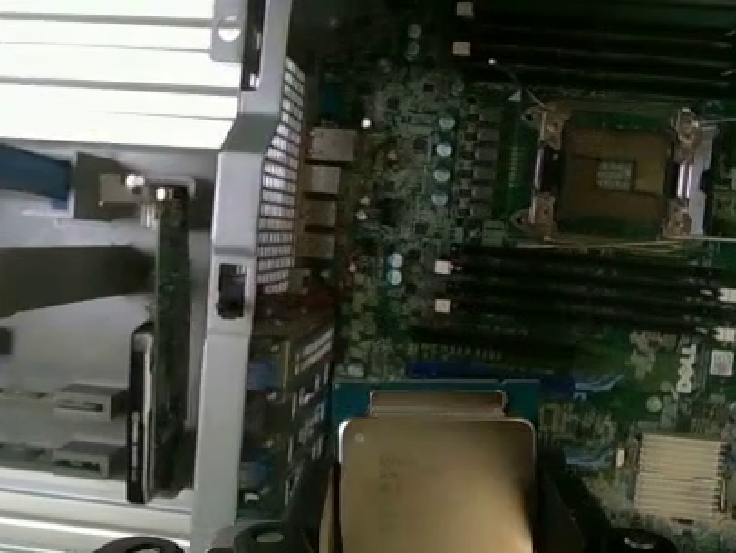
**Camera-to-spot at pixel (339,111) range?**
Judging by eye, the spot at pixel (339,111) is 39.8 cm from the camera.

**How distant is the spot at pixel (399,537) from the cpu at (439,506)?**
The distance from the cpu at (439,506) to the spot at pixel (399,537) is 1.0 cm.

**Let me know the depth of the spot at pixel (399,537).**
The spot at pixel (399,537) sits 13.5 cm from the camera.

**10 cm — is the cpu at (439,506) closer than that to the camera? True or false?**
false

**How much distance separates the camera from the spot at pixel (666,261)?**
In camera coordinates, the spot at pixel (666,261) has a depth of 37.9 cm.

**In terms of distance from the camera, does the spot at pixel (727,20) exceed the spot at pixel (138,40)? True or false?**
false

